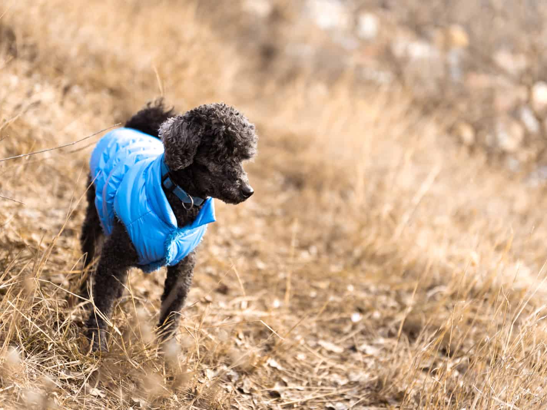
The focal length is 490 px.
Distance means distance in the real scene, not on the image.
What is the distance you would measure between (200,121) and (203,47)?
626 centimetres

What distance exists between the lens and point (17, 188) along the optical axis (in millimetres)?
4449

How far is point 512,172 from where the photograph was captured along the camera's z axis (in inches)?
330

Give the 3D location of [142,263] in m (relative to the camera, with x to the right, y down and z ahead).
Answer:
(-0.80, 0.36, 2.97)

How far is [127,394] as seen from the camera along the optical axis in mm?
2723

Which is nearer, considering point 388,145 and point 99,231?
point 99,231

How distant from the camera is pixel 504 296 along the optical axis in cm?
281

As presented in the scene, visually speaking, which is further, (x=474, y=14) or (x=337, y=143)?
(x=474, y=14)

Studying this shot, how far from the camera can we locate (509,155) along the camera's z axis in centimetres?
884

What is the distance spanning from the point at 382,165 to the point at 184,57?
3512 millimetres

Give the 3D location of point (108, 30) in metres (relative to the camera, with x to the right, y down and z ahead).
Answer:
(-2.44, -2.58, 7.18)

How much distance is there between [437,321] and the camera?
13.6ft

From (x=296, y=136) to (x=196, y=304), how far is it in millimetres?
4706

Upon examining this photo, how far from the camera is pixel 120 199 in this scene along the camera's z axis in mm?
2889

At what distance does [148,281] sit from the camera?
414cm

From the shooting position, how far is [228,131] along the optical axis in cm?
272

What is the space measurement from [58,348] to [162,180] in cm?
111

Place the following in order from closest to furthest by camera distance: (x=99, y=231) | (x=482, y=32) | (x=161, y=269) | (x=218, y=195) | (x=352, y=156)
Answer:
(x=218, y=195) → (x=99, y=231) → (x=161, y=269) → (x=352, y=156) → (x=482, y=32)

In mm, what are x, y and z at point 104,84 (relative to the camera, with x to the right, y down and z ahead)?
(-2277, -1629, 6558)

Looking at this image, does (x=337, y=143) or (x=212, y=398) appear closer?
(x=212, y=398)

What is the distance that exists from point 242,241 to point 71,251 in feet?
7.01

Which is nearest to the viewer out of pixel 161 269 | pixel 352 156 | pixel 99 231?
pixel 99 231

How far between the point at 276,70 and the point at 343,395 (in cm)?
869
